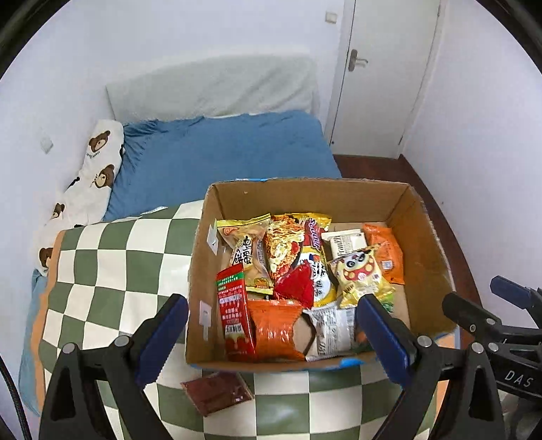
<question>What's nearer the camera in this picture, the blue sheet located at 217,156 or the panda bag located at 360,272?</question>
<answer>The nearer one is the panda bag.</answer>
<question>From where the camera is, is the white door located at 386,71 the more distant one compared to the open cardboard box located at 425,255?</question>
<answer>Yes.</answer>
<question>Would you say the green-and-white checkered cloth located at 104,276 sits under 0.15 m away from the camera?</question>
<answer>No.</answer>
